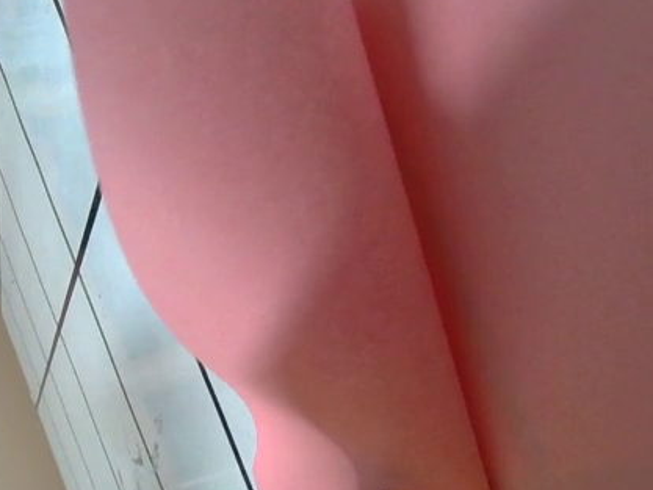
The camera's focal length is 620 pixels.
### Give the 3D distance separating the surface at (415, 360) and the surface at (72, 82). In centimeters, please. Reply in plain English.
I'd say 14.6cm.

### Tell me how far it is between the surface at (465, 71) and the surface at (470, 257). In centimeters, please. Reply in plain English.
They're about 2.0cm apart.

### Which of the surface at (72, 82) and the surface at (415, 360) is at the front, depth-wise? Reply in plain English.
Should be the surface at (415, 360).

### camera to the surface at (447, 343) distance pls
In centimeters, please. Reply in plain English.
8.4cm, roughly.

